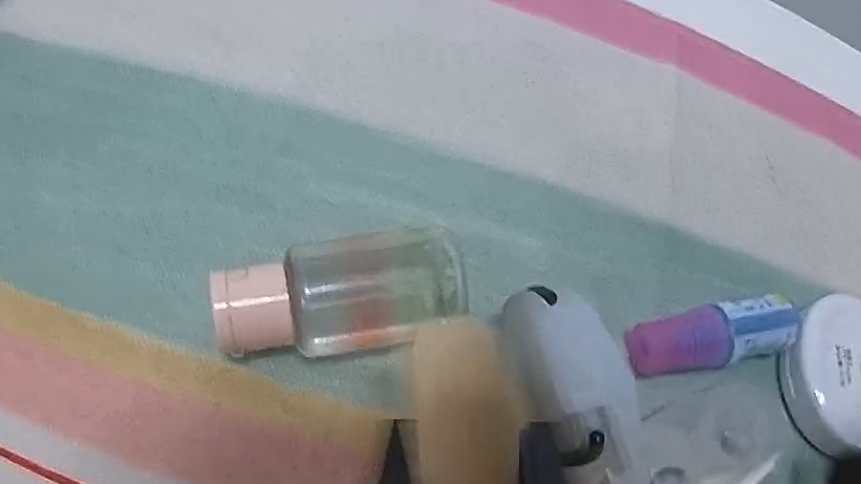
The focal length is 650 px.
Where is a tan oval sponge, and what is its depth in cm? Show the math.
Position in the image: (465, 474)
Opposite edges: (412, 472), (518, 471)
Size in pixels = √((518 - 412)² + (472 - 471)²) = 106 px
Real size ≈ 1.8 cm
Distance = focal length · real size / size in pixels = 650 · 1.8 / 106 = 11.0 cm
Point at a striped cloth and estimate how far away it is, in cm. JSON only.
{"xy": [260, 75], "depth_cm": 19.5}
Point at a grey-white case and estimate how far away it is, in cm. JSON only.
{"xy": [575, 369], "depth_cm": 14.0}
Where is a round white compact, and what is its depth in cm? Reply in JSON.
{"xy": [847, 374], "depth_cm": 18.1}
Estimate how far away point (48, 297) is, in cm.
14.8
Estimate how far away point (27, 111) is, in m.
0.168
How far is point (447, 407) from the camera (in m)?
0.108
